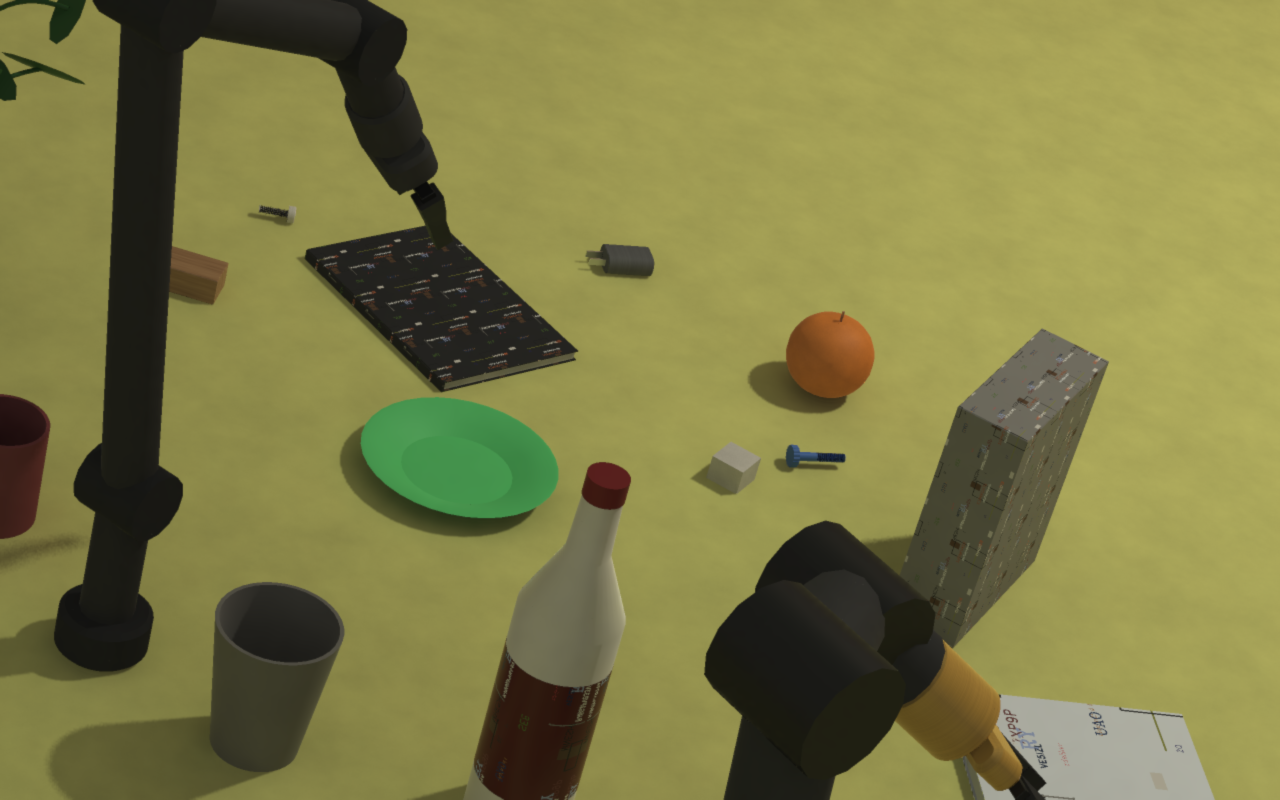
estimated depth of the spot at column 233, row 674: 7.4 ft.
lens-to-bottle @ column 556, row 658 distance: 7.3 ft.
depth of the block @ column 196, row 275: 9.1 ft.
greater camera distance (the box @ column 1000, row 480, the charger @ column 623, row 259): The charger.
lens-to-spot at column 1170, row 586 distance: 9.1 ft.
